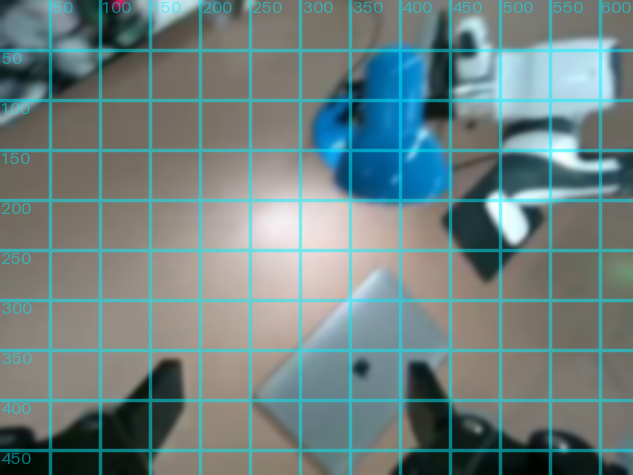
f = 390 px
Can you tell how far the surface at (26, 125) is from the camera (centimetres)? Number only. 51.9
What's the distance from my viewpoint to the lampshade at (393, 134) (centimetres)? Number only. 34.6
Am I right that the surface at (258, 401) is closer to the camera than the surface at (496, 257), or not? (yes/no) Yes
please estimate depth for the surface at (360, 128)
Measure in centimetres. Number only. 37.6
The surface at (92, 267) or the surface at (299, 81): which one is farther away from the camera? surface at (299, 81)
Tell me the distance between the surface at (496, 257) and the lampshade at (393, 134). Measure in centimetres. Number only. 50.8
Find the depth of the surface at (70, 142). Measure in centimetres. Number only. 53.4
